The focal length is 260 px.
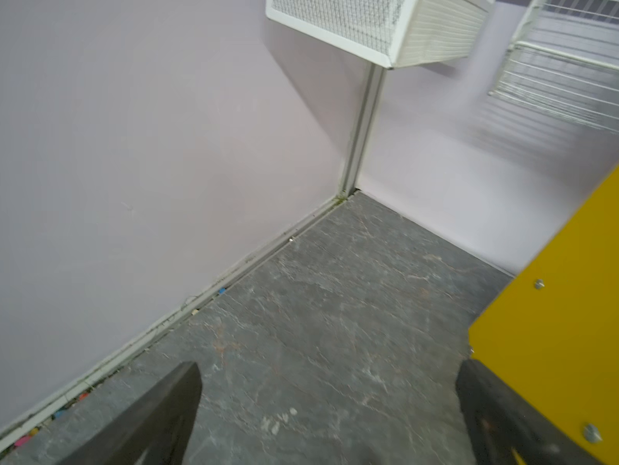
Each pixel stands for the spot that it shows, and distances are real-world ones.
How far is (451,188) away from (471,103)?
14.6 cm

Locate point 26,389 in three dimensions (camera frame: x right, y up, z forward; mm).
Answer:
(-275, -142, 273)

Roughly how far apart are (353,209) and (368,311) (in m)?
0.23

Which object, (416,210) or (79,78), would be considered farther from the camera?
(416,210)

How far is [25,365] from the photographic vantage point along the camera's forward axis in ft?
0.87

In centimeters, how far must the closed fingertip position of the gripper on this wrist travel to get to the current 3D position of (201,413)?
24.0

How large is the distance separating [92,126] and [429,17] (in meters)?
0.29

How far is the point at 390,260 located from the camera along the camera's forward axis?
0.46m

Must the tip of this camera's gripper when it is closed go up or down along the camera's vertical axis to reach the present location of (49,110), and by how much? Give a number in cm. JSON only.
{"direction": "up", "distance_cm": 13.3}

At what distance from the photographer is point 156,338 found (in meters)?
0.33

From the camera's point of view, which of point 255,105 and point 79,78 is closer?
point 79,78

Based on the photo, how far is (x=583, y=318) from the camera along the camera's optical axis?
195mm

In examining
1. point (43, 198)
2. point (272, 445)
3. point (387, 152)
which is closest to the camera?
point (43, 198)

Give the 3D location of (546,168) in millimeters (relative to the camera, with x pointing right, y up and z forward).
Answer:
(388, 98, 400)

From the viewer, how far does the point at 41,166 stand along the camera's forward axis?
21.1cm

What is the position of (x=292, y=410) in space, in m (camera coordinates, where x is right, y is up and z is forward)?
(-0.017, -0.176, 0.280)

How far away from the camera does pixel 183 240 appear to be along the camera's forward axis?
1.122ft

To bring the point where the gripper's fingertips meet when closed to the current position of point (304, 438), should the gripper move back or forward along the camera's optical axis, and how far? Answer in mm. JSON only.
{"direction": "forward", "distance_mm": 170}

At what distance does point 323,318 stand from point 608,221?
0.30 metres

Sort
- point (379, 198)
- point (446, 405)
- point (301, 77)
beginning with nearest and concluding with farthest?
point (446, 405) < point (301, 77) < point (379, 198)

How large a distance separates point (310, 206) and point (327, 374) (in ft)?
1.03

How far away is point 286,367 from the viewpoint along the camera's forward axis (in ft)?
1.02

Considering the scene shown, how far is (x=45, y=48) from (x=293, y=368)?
33.4 centimetres

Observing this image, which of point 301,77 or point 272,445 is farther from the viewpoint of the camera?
point 301,77

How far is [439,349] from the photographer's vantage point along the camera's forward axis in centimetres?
34.7

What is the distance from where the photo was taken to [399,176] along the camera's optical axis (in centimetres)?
55.4

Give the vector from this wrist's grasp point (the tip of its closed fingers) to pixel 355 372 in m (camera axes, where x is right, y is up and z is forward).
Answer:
(0.052, -0.109, 0.220)
